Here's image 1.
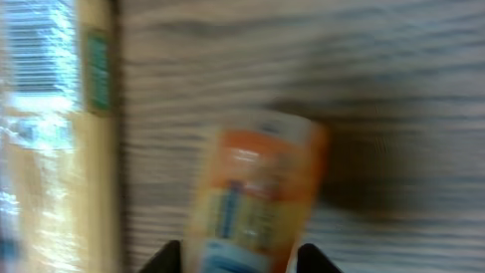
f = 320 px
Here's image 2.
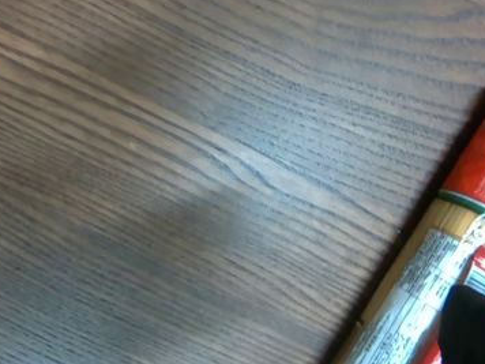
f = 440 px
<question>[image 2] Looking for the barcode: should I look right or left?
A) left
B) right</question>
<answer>B</answer>
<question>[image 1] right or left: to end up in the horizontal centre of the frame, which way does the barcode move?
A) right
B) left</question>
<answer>A</answer>
